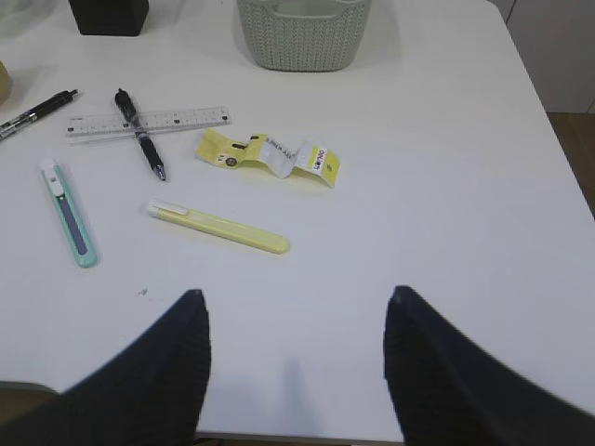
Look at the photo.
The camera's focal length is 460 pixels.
Prompt: Euclidean distance, fingertips → the black pen @ (125, 104)?
a: 42.6 cm b: 19.9 cm c: 9.3 cm
Response: a

Prompt: Euclidean distance, fingertips → the yellow waste paper @ (219, 150)?
a: 35.4 cm b: 18.1 cm c: 135.7 cm d: 69.3 cm
Response: a

